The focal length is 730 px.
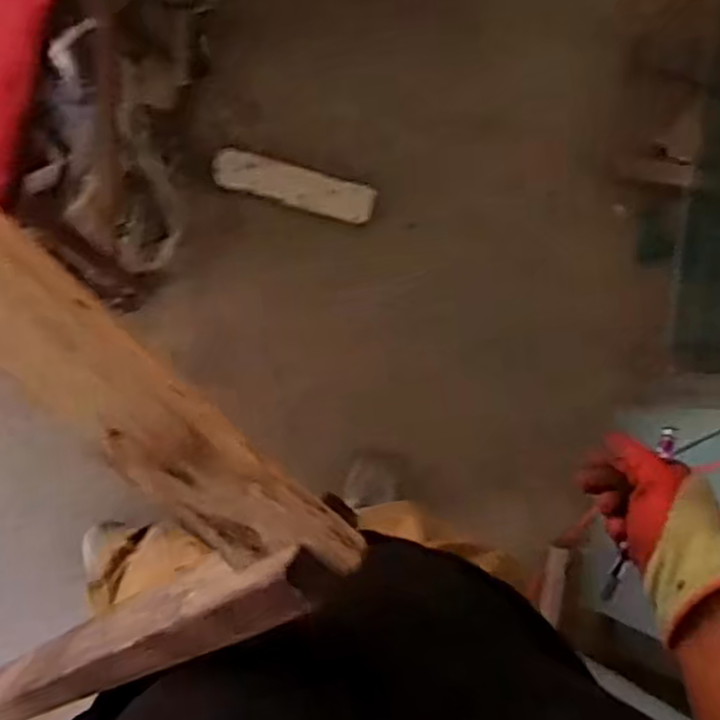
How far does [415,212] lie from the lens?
1652 millimetres

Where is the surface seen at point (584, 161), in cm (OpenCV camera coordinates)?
(49.5, -43.8, 160.5)

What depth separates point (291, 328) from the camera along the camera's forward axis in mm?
1675

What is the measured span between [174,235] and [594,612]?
4.008 ft

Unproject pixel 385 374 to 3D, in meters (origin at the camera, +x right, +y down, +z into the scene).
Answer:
(0.059, 0.035, 1.707)

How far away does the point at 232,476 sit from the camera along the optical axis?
28.8cm

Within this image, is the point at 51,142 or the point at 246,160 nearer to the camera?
the point at 51,142

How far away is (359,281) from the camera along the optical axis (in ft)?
5.430

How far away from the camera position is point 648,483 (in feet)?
2.019

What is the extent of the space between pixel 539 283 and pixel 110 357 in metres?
1.445

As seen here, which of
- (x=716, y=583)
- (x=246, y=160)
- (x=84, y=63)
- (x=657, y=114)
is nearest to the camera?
(x=716, y=583)

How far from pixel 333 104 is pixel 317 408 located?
69.8cm

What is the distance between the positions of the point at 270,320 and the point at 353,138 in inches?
17.75

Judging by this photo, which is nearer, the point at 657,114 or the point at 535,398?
the point at 535,398

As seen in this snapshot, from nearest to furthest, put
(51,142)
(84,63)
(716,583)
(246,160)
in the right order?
(716,583) < (84,63) < (51,142) < (246,160)

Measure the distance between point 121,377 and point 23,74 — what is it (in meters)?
0.589

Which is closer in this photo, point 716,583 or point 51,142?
point 716,583

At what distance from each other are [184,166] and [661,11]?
1209mm

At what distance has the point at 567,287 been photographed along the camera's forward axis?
159.6 cm

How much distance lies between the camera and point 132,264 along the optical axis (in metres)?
1.523

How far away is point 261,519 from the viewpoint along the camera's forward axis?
295 mm

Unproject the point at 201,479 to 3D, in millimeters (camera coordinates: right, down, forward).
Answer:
(-64, 48, 295)

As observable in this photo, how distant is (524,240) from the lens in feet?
5.374
